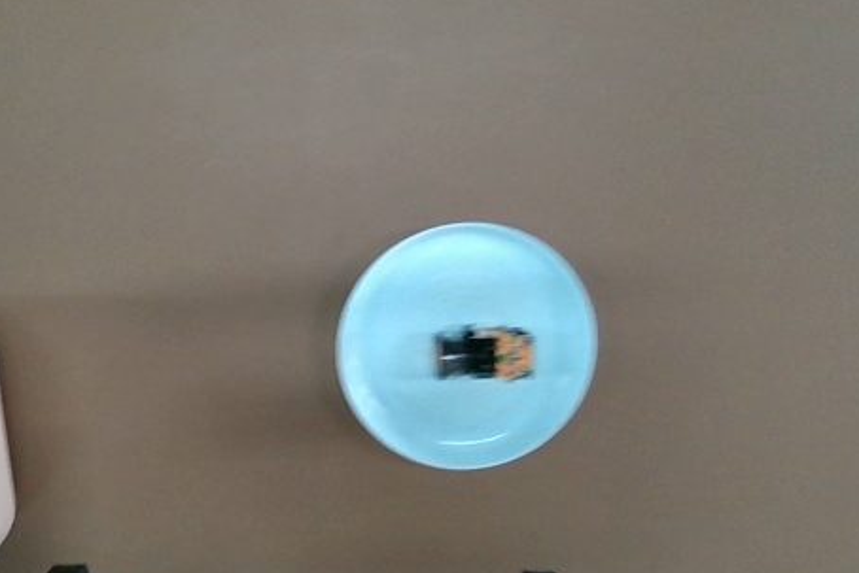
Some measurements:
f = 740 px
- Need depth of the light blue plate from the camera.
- 21.0 in.
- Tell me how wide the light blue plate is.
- 7.4 in.
